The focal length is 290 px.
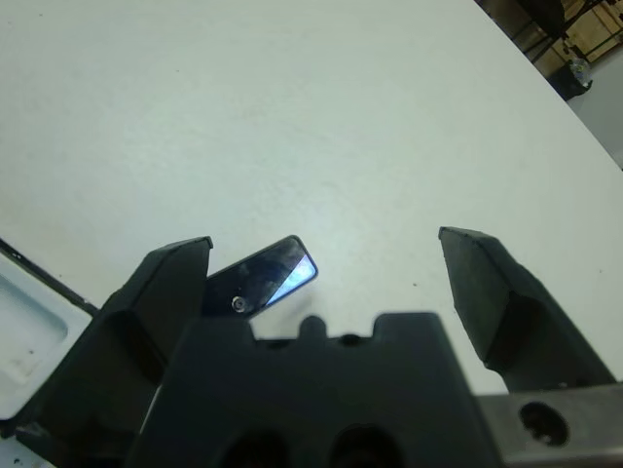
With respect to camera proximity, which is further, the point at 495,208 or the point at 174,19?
the point at 495,208

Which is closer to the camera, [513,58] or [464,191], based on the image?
[464,191]

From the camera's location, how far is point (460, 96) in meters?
0.295

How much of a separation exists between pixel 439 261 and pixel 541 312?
0.509 feet

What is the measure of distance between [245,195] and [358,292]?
9.2cm

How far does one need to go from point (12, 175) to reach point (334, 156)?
0.571ft

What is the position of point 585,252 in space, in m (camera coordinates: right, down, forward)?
(0.288, 0.002, 0.310)

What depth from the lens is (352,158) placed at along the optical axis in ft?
0.700

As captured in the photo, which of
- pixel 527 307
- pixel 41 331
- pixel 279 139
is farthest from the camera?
pixel 279 139

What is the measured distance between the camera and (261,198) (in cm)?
17.5

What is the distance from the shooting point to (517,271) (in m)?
0.079

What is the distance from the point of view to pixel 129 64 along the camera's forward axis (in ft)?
0.542

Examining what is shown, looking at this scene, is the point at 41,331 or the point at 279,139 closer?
the point at 41,331

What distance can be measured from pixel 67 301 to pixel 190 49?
16.8cm

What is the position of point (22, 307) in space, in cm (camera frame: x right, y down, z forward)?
(-12.3, 2.4, 11.5)

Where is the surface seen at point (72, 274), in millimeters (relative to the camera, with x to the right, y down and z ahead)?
(-111, 11, 128)

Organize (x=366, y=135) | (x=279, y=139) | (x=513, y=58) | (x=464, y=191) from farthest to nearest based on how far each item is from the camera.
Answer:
1. (x=513, y=58)
2. (x=464, y=191)
3. (x=366, y=135)
4. (x=279, y=139)

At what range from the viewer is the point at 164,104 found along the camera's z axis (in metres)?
0.167

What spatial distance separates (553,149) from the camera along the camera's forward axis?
0.344 metres

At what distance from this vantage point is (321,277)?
17.7 cm

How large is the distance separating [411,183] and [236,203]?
0.457ft

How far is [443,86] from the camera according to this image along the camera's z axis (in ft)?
0.941

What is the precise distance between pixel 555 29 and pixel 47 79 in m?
2.418
